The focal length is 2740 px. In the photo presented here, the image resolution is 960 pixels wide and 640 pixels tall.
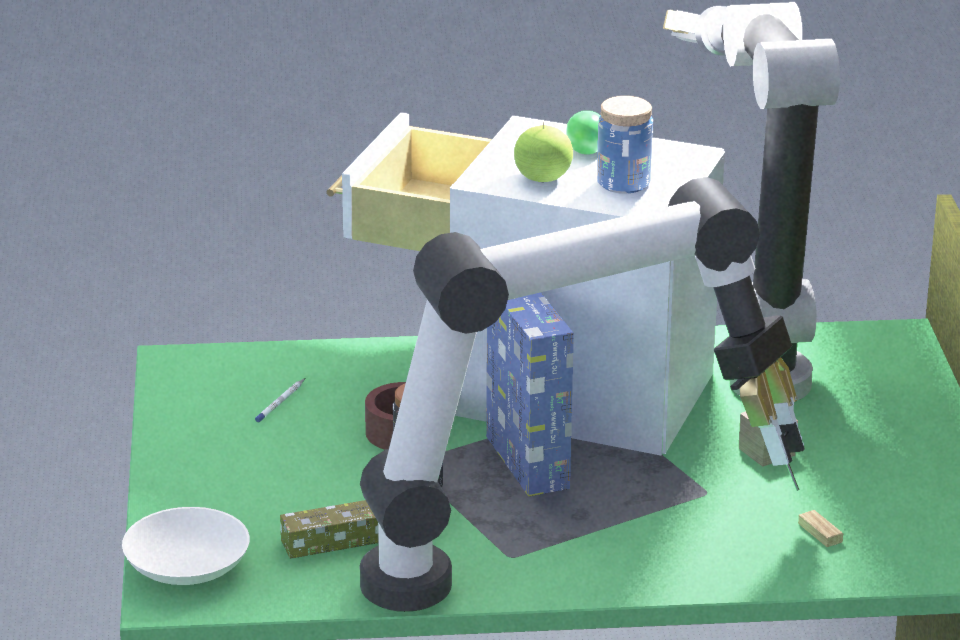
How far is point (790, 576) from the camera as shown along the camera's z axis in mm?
3326

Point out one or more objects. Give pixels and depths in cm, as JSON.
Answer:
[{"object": "jar", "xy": [624, 144], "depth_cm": 344.7}, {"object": "block", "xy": [820, 528], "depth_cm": 339.3}]

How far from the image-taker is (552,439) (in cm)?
345.2

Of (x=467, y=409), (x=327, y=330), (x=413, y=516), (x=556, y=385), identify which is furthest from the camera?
(x=327, y=330)

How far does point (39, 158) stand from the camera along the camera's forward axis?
19.483 feet

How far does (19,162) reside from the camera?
592.0cm

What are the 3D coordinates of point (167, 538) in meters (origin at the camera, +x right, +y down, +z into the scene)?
(-0.385, 0.270, 3.374)

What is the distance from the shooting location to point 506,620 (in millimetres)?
3260

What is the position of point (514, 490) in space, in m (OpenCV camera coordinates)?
(0.044, 0.218, 3.494)

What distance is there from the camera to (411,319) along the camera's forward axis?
5308 millimetres

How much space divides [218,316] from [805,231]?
196.5 cm

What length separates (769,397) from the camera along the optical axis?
11.027ft

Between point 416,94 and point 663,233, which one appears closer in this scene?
point 663,233

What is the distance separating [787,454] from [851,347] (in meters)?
0.484

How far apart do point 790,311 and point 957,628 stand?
0.526m

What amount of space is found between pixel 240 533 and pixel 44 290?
7.063 ft

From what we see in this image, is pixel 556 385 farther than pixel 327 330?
No

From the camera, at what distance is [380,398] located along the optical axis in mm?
3620
